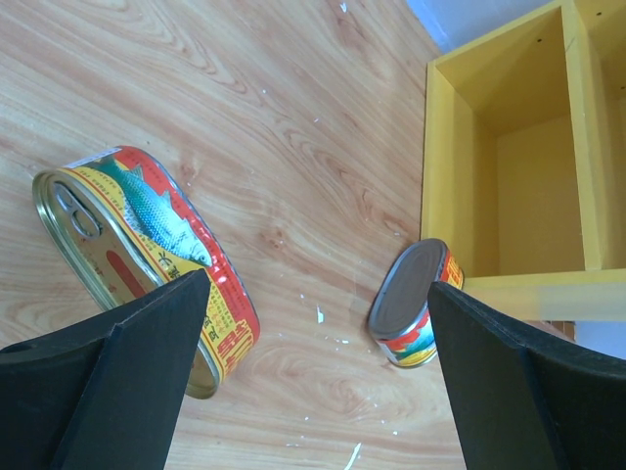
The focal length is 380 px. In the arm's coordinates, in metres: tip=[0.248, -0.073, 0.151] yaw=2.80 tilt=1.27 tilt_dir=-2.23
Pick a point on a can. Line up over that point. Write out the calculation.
Can: pixel (118, 217)
Spot straight below the gripper: (215, 298)
Gap right in the image ~ -0.054 m
Gap up in the image ~ 0.032 m
Image right, in the arm's axes = (cos(yaw), sin(yaw)) = (cos(2.80), sin(2.80)) = (-0.942, 0.335)
Image up, in the arm's axes = (-sin(yaw), cos(yaw)) = (-0.335, -0.942)
Move = gap right * image right + gap up * image up = -0.054 * (-0.942, 0.335) + 0.032 * (-0.335, -0.942) = (0.040, -0.048) m
Target = tip + move = (0.248, -0.073) + (0.040, -0.048) = (0.288, -0.121) m
Distance to move = sqrt(0.040**2 + (-0.048)**2) = 0.062 m
Lined up to begin with (within 0.02 m)? 0.062 >= 0.02, so no
